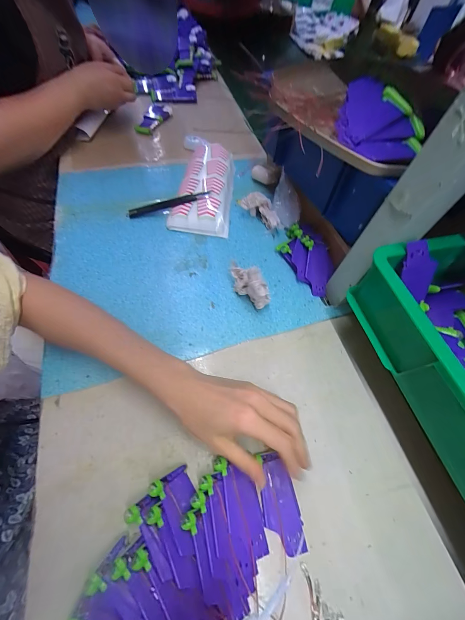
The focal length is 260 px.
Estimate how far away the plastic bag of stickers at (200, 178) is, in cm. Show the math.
Edge pixels: (208, 142), (208, 236)
Physical size ≈ 18.2 cm
Apparent size = 236 - 142 = 94 px
Depth = focal length · physical size / apparent size = 260 · 18.2 / 94 = 50.3 cm
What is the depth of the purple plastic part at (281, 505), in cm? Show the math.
Edge pixels: (267, 452), (292, 557)
Physical size ≈ 11.3 cm
Apparent size = √((292 - 267)² + (557 - 452)²) = 108 px
Depth = focal length · physical size / apparent size = 260 · 11.3 / 108 = 27.2 cm
